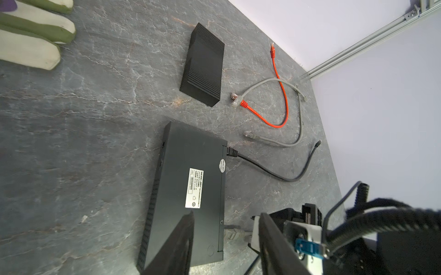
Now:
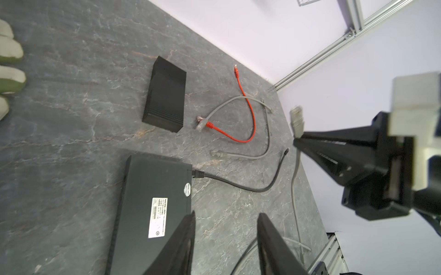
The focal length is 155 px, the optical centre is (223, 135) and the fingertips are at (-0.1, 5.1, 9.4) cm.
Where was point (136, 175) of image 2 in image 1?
[174, 143]
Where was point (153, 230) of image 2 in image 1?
[190, 200]
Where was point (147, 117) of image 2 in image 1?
[185, 86]
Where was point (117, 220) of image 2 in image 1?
[156, 185]
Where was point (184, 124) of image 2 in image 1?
[221, 98]
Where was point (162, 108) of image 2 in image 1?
[200, 78]
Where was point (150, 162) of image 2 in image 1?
[188, 131]
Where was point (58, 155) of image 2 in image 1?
[102, 112]
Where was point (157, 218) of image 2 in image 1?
[194, 189]
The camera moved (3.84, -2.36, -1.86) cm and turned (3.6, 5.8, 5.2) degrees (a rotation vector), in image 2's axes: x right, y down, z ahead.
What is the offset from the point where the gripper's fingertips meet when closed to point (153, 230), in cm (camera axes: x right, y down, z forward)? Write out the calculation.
Match in image 1: (190, 200)
Lens distortion: small
Corrected for the turn = (190, 200) rotated by (-3.6, -5.8, -5.2) degrees = (179, 217)
Parallax in x = 179 - 153 = 26 px
Pixels from centre = 179 - 223 = -44 px
Depth = (focal length × move right - pixels from centre × move ahead) / parallax = (155 × 3.84 - (-44) × (-1.86)) / 26 = (595.2 - 81.84) / 26 = 513.36 / 26 = 19.7 cm
Right of the camera ≈ -8.8 cm
Down from the camera ≈ 11.3 cm
From the fingertips = (right, down, depth) - fingertips = (-8.8, 11.3, 19.7) - (-0.1, 5.1, 9.4) = (-8.7, 6.2, 10.3) cm
Between the fingers? no
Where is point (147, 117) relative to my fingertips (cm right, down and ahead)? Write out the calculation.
Match in image 1: (185, 86)
Lens distortion: small
Corrected for the turn = (185, 86) rotated by (-3.6, -5.8, -5.2) degrees = (165, 100)
Parallax in x = 165 - 147 = 18 px
Pixels from centre = 165 - 223 = -58 px
Depth = (focal length × move right - pixels from centre × move ahead) / parallax = (155 × 3.84 - (-58) × (-1.86)) / 18 = (595.2 - 107.88) / 18 = 487.32 / 18 = 27.1 cm
Right of the camera ≈ -13.2 cm
Down from the camera ≈ -3.0 cm
From the fingertips = (right, down, depth) - fingertips = (-13.2, -3.0, 27.1) - (-0.1, 5.1, 9.4) = (-13.1, -8.1, 17.7) cm
Between the fingers? no
